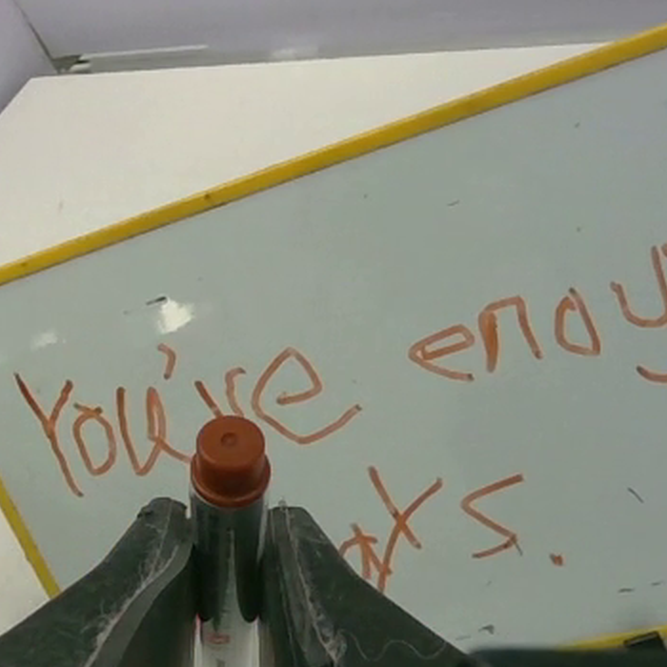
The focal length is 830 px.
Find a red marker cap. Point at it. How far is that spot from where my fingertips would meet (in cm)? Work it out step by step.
Where the fingertips would meet: pixel (227, 519), depth ≈ 14.9 cm
Red marker cap: pixel (229, 467), depth ≈ 10.5 cm
Forward = object depth − fingertip depth = 10.5 − 14.9 = -4.4 cm
Right of the fingertips ≈ 0.1 cm
Down from the fingertips ≈ -1.2 cm
Straight-line distance = √(forward² + right² + down²) = √((-4.4)² + 0.1² + (-1.2)²) = 4.6 cm
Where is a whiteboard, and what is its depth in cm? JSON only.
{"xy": [500, 300], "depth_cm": 26.8}
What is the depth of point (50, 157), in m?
0.771
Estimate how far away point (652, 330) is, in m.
0.265
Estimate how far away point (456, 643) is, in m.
0.326
